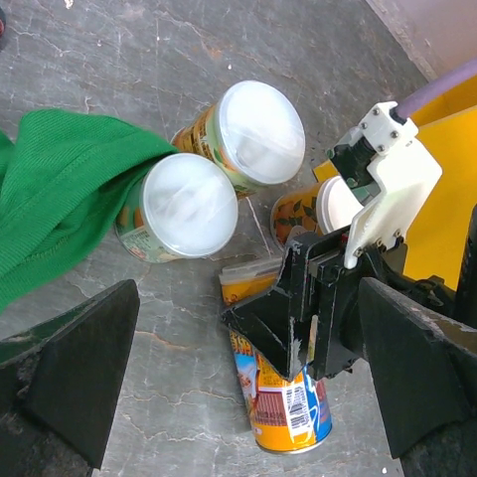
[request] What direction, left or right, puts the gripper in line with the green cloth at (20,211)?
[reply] Left.
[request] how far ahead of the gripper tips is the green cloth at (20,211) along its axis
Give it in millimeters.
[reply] Roughly 71 millimeters.
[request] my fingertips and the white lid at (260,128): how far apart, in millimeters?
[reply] Roughly 156 millimeters.
